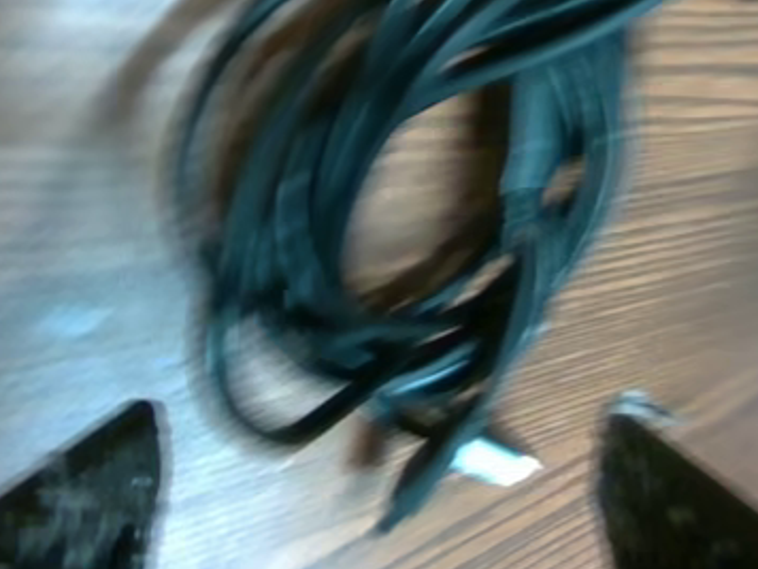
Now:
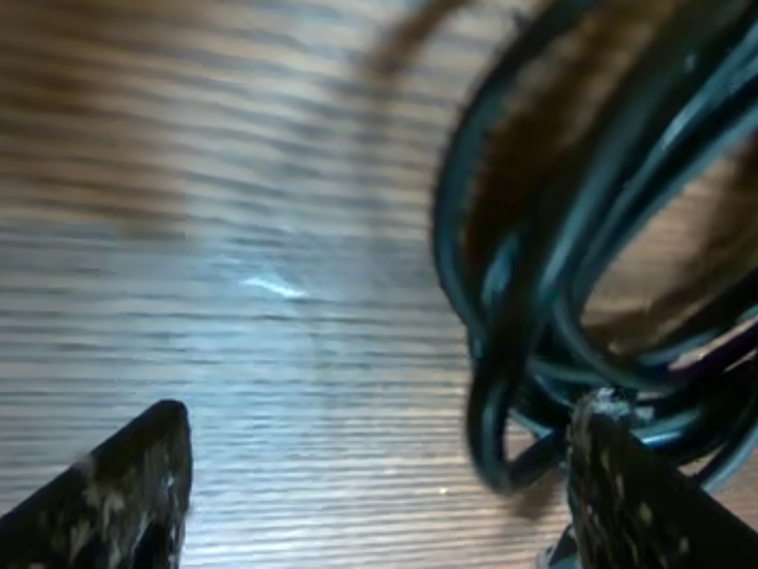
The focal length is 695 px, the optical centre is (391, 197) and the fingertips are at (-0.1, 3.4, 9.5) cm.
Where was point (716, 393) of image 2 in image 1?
[488, 321]
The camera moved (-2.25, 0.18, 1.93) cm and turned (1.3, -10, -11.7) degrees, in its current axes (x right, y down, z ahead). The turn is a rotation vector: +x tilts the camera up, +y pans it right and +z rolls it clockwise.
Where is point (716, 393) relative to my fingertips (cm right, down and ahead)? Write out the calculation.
In image 1: (488, 321)
Lens distortion: small
Corrected for the turn = (488, 321) rotated by (-1.3, 10, 11.7) degrees = (585, 373)
Disparity in x = 585 - 716 = -131 px
Pixels from centre = 585 - 391 = 194 px
Depth = (focal length × move right - pixels from centre × move ahead) / disparity = (695 × (-2.25) - 194 × 1.93) / (-131) = (-1563.75 - 374.42) / (-131) = -1938.17 / (-131) = 14.8 cm
Right of the camera = (x - centre x) × depth / focal length = (716 - 391) × 14.8 / 695 = 6.9 cm
Down from the camera = (y - centre y) × depth / focal length = (393 - 197) × 14.8 / 695 = 4.2 cm
Offset = (right, down, depth) - fingertips = (6.9, 4.2, 14.8) - (-0.1, 3.4, 9.5) = (7.0, 0.8, 5.3) cm
Between the fingers? no
